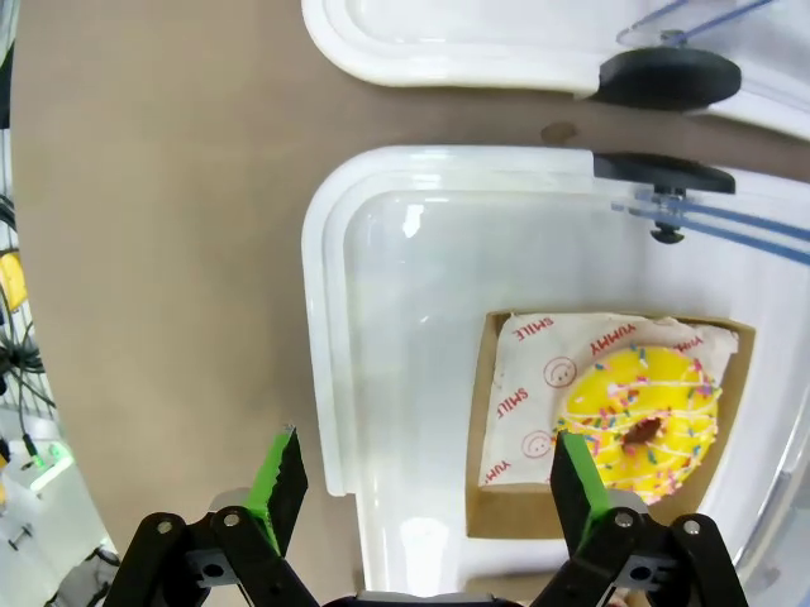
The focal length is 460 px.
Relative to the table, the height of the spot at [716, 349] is 3.0 cm.
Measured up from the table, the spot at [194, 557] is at 16.2 cm.
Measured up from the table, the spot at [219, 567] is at 15.9 cm.
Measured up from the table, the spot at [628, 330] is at 2.0 cm.
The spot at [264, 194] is 0.0 cm above the table.
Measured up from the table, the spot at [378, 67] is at 2.6 cm.
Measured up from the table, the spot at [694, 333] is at 2.9 cm.
